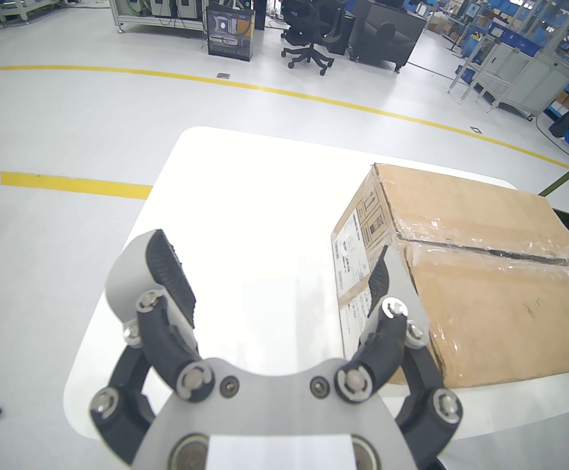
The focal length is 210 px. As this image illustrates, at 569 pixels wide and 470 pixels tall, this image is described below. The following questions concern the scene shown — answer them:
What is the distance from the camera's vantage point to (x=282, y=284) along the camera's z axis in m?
0.34

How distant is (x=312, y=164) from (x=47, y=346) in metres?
1.10

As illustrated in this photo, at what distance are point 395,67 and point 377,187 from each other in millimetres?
4296

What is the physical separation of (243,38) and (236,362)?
118.87 inches

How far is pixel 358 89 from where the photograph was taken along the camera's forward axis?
7.893 ft

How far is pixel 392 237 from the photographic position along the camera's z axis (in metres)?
0.21

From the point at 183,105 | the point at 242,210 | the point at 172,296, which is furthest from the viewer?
the point at 183,105

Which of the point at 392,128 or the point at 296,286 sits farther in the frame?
the point at 392,128

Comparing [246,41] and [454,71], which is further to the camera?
[454,71]

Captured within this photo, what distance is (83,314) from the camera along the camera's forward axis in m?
0.77

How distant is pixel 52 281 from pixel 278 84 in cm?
239.3

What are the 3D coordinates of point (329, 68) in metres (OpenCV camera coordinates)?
(0.689, -2.164, 2.618)

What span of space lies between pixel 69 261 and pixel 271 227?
101.5 centimetres

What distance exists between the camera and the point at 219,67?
2.13 meters

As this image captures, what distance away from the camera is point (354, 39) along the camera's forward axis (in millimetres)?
2828

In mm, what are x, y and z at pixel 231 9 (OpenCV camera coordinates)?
(-443, -2296, 1970)

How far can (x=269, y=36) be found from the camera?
2965mm

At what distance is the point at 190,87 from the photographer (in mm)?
1821

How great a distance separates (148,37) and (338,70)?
2.36 m

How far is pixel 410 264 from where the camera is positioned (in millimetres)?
192

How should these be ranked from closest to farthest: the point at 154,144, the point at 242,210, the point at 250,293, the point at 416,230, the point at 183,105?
the point at 416,230, the point at 250,293, the point at 242,210, the point at 154,144, the point at 183,105

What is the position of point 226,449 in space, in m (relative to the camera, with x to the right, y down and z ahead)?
(-0.012, 0.049, 0.047)

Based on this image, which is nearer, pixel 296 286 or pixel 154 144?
pixel 296 286
